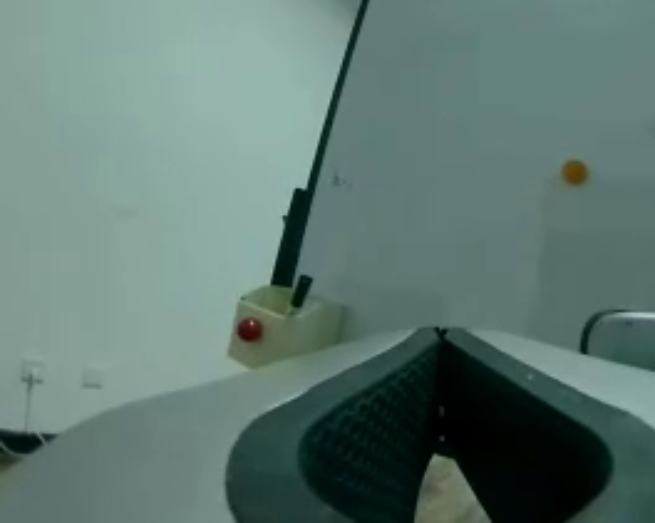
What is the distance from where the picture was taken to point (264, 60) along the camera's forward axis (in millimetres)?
1928

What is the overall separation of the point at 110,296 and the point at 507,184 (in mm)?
1725

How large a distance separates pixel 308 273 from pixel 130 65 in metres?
1.50

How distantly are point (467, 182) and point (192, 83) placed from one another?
1677mm

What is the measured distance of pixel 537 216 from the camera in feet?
1.40

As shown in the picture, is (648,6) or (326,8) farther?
(326,8)

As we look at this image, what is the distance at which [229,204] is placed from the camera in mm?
1968

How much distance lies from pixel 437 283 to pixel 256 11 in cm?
200.9

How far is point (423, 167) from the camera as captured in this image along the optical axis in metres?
0.54

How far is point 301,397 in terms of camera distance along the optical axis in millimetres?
83

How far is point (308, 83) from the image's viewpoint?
7.040 feet

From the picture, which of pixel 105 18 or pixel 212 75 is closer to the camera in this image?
pixel 105 18

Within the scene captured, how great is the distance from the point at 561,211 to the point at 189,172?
5.700 ft

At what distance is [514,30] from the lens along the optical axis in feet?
1.54

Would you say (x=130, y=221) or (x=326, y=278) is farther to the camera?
(x=130, y=221)

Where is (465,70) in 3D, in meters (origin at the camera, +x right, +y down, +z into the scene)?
(0.214, -0.305, 0.519)

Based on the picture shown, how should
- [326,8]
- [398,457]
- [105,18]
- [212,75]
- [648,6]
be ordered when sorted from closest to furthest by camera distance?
1. [398,457]
2. [648,6]
3. [105,18]
4. [212,75]
5. [326,8]

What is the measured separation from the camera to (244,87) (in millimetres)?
1892

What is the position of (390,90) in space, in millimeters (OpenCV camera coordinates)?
(103, -300, 608)

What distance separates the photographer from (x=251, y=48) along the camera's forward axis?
73.62 inches

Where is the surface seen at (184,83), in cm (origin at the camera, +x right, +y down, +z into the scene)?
(-72.9, -81.4, 169.7)

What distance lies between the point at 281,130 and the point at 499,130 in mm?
1792

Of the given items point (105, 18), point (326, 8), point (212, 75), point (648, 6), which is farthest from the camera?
point (326, 8)
